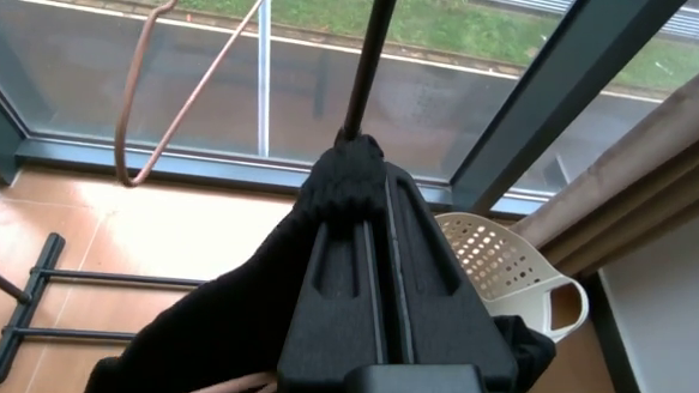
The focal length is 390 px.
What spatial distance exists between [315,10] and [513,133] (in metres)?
0.605

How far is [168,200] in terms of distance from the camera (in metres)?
1.276

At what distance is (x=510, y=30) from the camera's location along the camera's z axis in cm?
90.5

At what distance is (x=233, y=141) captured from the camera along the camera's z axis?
1311 mm

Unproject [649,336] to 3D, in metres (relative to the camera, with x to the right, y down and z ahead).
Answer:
(0.923, 0.431, 1.198)

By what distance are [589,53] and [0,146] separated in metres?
1.588

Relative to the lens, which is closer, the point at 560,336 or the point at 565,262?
the point at 560,336

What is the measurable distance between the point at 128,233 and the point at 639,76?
1500 millimetres

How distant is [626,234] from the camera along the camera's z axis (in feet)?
3.480

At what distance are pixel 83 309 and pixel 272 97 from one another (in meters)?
0.798

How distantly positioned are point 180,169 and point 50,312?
54.7 cm

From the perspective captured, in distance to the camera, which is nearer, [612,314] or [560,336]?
[560,336]

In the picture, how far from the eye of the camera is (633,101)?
1046 millimetres

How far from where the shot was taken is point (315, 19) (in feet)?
2.960

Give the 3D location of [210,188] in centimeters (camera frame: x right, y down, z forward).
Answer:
(-48.8, -2.6, 133.6)

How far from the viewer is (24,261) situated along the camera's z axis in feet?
3.542

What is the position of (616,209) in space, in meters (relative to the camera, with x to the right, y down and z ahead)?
(0.682, 0.032, 0.990)

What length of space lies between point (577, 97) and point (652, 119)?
158mm

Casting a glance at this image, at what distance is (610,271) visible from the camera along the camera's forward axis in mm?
1372

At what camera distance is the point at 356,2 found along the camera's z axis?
86.3 centimetres

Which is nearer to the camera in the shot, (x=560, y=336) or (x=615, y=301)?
(x=560, y=336)
